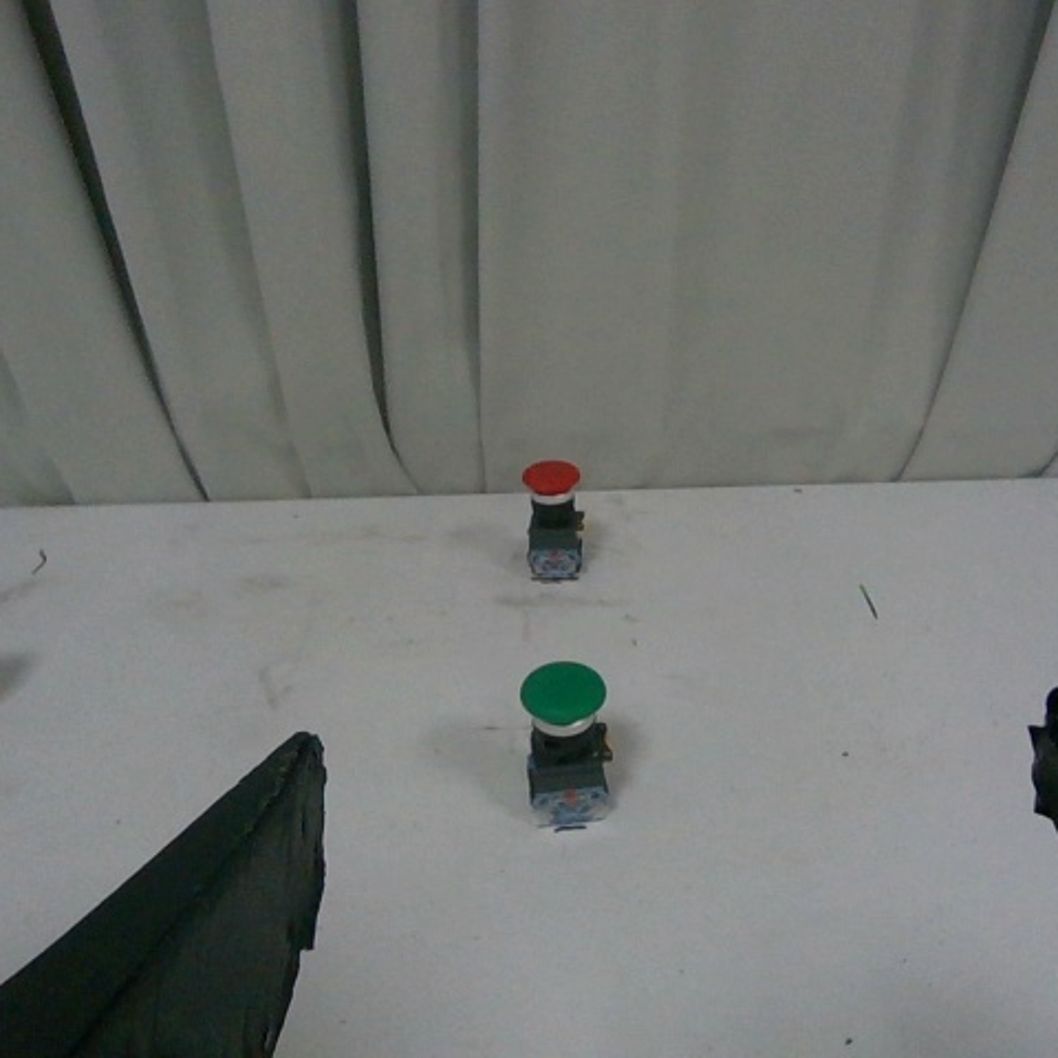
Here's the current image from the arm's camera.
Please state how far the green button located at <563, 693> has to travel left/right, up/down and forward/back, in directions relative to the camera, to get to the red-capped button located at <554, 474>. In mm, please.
Left by 9 millimetres, up by 111 millimetres, forward by 183 millimetres.
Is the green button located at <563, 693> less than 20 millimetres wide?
No.
